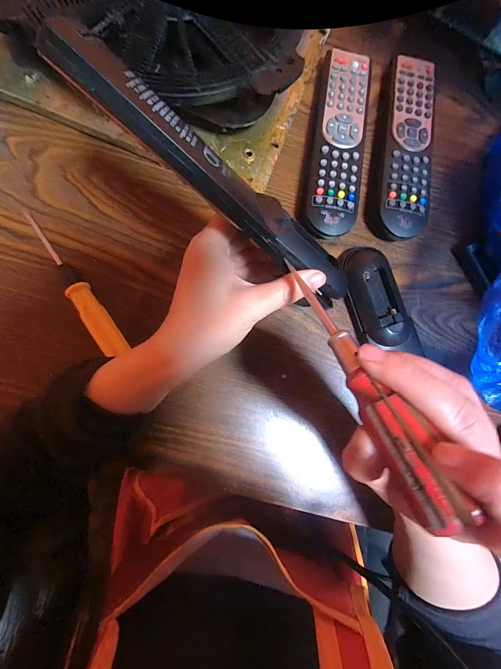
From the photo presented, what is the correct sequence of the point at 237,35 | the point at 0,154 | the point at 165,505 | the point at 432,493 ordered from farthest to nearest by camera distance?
the point at 165,505
the point at 0,154
the point at 237,35
the point at 432,493

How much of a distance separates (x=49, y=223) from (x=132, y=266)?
7.7 cm

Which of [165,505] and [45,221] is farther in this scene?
[165,505]

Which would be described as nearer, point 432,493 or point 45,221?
point 432,493

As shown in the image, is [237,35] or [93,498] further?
[93,498]

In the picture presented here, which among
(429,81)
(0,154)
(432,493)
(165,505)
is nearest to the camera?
(432,493)

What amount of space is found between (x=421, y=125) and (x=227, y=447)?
363 mm

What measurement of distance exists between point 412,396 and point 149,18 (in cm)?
32.2

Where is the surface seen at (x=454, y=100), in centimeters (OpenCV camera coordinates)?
(22.2, -25.5, 31.5)

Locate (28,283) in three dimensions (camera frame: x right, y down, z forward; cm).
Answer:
(-19.5, -4.5, 25.4)

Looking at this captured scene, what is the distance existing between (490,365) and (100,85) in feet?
1.051

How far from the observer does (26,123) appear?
0.265 meters

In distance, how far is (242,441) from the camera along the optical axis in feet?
0.866

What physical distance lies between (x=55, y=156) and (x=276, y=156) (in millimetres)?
205

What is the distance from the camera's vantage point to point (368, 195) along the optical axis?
29.6 cm

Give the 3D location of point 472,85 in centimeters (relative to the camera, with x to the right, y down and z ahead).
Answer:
(24.0, -26.8, 31.2)

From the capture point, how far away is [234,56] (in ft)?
0.753

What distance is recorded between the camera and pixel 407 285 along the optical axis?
0.292 meters

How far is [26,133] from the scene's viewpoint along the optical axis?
264 millimetres

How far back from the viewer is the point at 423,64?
0.973 feet

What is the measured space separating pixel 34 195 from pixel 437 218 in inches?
15.31

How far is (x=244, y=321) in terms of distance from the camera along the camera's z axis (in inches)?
7.08

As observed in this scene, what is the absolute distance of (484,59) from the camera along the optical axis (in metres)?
0.297
